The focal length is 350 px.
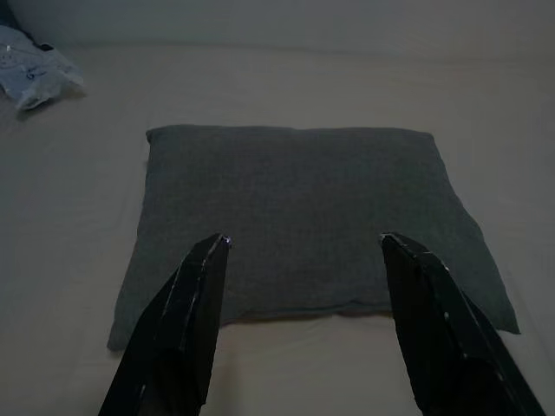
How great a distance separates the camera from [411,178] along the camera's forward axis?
1.299 feet

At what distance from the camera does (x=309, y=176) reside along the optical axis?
1.232 ft

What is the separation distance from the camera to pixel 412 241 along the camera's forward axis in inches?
3.93

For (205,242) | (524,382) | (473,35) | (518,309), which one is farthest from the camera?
(473,35)

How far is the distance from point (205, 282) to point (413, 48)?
967 mm

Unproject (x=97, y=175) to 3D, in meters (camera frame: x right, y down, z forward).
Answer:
(-0.277, -0.051, 0.524)

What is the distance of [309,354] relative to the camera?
1.152 ft

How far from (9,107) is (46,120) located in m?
0.097

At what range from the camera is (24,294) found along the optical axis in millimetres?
384

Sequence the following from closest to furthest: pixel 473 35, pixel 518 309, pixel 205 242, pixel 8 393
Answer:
pixel 205 242 → pixel 8 393 → pixel 518 309 → pixel 473 35

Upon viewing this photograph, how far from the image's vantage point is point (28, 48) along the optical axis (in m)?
0.724

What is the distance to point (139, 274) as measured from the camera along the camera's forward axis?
332mm

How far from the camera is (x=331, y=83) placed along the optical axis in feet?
2.574

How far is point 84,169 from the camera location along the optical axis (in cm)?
53.4

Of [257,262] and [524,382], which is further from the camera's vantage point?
[257,262]

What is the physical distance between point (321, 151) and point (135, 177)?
0.290 meters

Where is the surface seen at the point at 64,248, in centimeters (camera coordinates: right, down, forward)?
(-26.7, 4.8, 42.8)

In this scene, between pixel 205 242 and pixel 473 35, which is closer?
pixel 205 242

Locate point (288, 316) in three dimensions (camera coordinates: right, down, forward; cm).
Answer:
(0.7, 11.5, 37.5)

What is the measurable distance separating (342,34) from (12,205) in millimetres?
770

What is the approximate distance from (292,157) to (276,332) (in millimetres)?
189

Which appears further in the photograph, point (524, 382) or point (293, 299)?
point (293, 299)

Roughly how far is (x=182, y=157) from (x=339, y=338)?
0.854 ft
